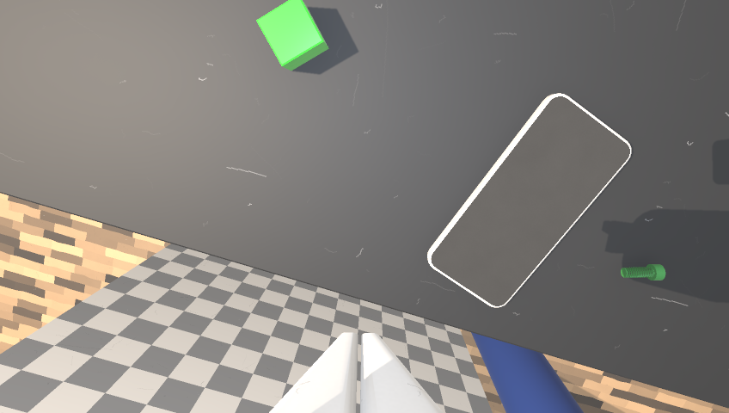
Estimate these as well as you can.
| true distance the cube seen at x=292, y=33 to the phone seen at x=529, y=200 (cm) | 20.0 |
| the bolt seen at x=645, y=272 distance from point x=207, y=239 (cm) | 33.8 |
| less depth (the phone seen at x=529, y=200 vs the cube seen at x=292, y=33) | cube |
